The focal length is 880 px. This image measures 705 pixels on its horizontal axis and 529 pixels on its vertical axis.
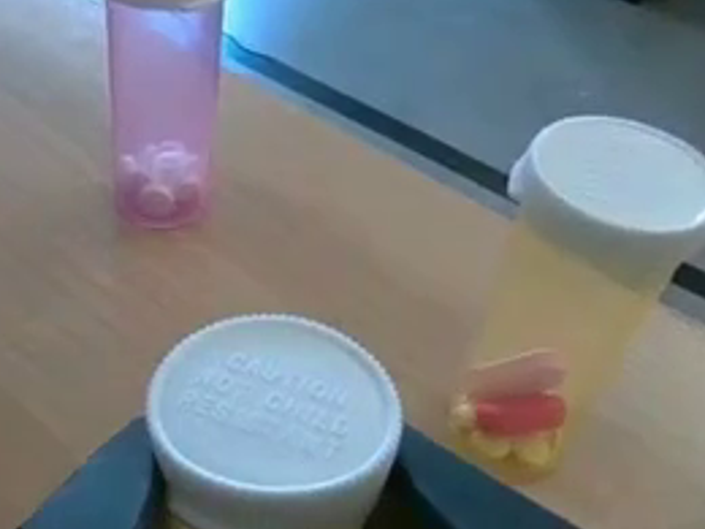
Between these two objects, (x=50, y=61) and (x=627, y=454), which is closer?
(x=627, y=454)

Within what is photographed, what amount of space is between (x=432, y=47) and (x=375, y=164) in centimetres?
208.0

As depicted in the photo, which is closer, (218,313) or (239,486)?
(239,486)

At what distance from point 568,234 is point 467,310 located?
70mm

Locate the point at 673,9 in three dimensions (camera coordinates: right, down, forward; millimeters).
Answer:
(835, -676, 2555)

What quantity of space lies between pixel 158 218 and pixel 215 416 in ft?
0.379

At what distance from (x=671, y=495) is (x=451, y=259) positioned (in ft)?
0.219

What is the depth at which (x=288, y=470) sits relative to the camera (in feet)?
0.277

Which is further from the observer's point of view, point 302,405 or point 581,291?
point 581,291

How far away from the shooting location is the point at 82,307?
176mm

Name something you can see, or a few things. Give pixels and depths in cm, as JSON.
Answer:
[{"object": "white cap", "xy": [272, 522], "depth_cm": 8.5}]

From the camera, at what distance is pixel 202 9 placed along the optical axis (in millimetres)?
163

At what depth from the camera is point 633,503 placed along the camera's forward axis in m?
0.165

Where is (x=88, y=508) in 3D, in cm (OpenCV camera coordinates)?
(-2.3, 2.2, 7.5)

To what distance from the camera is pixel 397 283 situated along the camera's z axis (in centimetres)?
19.6

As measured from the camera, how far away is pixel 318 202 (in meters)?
0.213

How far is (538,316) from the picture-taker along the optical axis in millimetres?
145

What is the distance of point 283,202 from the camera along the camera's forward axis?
21.1 centimetres
